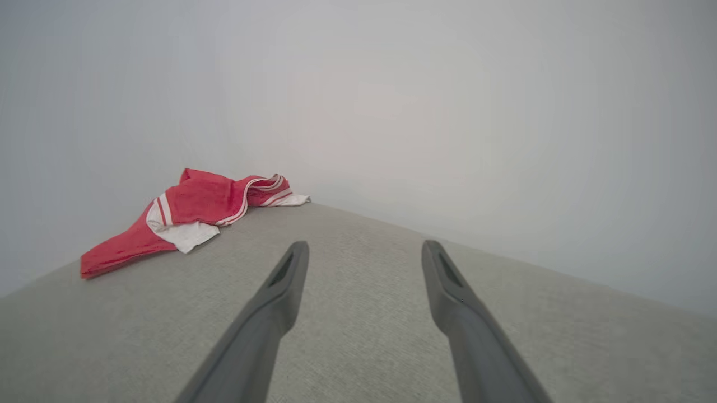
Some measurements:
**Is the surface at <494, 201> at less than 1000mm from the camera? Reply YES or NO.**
YES

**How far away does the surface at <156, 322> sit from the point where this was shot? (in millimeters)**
~277mm

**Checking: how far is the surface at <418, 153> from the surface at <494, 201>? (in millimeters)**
~159mm

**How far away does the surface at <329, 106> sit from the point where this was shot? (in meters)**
~0.60m

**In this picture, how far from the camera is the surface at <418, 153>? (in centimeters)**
~53cm

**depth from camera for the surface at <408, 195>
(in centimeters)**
~57cm

